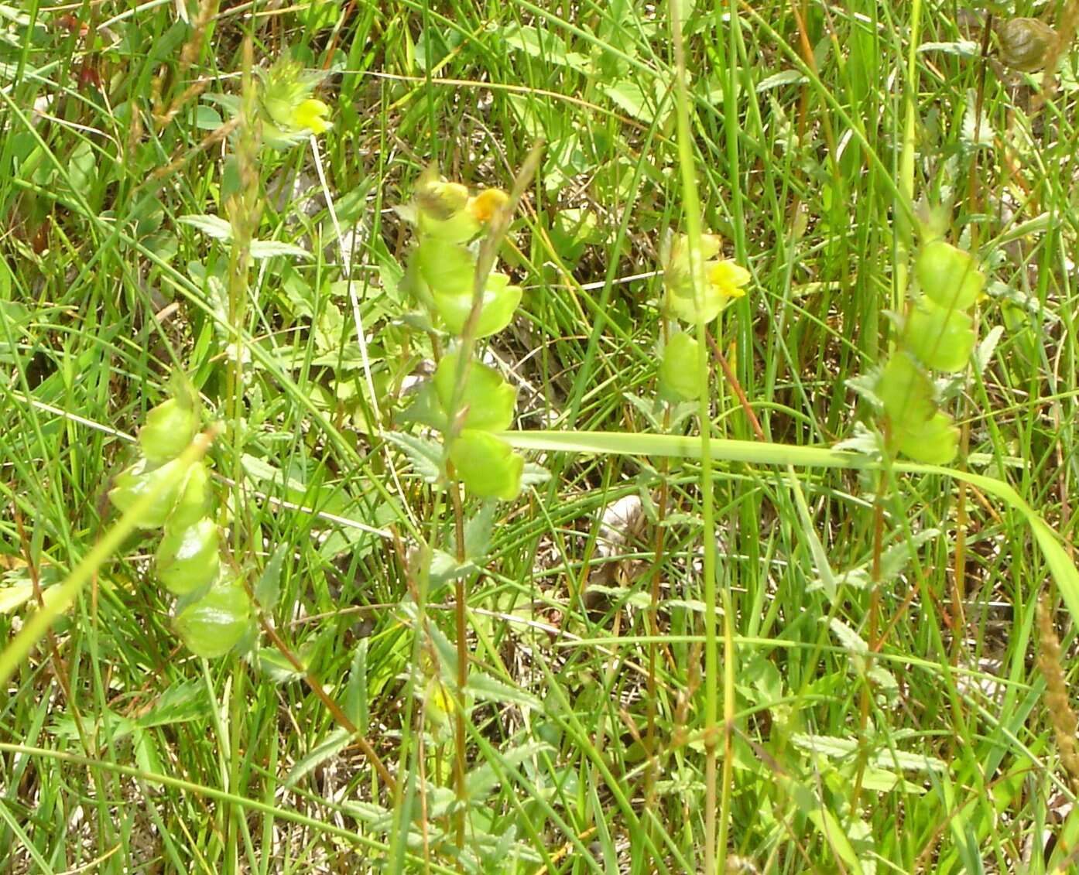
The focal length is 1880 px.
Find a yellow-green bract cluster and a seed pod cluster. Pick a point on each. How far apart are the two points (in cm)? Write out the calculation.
Yellow-green bract cluster: at (453, 315), depth ≈ 31.0 cm
Seed pod cluster: at (185, 530), depth ≈ 32.5 cm
Offset in the image plane ≈ 5.9 cm
Depth offset = 32.5 - 31.0 = 1.5 cm
Total distance = sqrt(offset in the image plane^2 + depth offset^2) = sqrt(5.9^2 + 1.5^2) = 6.1 cm
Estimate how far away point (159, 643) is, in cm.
46.5
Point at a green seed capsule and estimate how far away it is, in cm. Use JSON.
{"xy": [215, 620], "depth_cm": 33.7}
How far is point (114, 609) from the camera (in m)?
0.46
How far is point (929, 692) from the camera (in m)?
0.46
